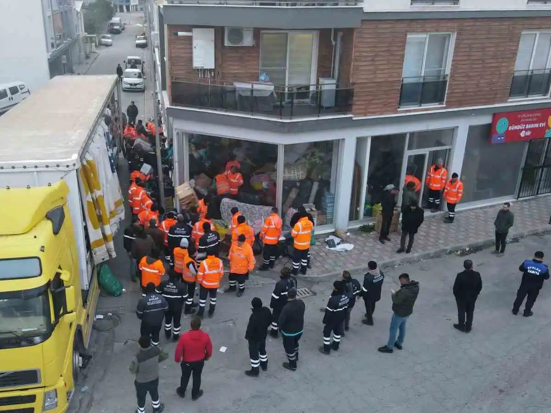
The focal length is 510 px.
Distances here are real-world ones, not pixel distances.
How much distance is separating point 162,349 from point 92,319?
1542mm

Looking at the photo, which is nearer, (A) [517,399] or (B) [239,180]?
(A) [517,399]

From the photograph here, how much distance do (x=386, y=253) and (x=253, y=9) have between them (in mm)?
6760

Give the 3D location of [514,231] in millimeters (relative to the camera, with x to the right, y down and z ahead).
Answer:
(6598, 704, 14595)

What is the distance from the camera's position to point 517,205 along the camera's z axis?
16.5m

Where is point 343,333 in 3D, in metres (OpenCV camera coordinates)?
(1.31, 2.45, 9.93)

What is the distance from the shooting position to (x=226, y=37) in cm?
1295

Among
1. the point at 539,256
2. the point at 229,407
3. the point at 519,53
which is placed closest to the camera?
the point at 229,407

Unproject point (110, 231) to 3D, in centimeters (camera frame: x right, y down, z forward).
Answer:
(-348, 52, 1052)

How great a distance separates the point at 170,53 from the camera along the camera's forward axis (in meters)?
13.1

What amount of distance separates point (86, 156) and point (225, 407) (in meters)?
5.44

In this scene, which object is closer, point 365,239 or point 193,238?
point 193,238

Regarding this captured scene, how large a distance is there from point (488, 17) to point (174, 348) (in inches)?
454

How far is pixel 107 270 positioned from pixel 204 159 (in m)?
4.66

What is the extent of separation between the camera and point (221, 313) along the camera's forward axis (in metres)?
10.5

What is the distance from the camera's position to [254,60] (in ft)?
43.9

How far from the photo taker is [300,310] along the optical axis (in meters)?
8.18

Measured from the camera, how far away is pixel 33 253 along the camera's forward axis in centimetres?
671

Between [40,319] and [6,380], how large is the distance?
88 centimetres

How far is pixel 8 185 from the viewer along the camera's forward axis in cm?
808

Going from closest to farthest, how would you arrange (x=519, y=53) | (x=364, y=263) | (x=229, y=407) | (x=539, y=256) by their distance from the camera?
1. (x=229, y=407)
2. (x=539, y=256)
3. (x=364, y=263)
4. (x=519, y=53)

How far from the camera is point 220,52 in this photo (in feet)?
43.3
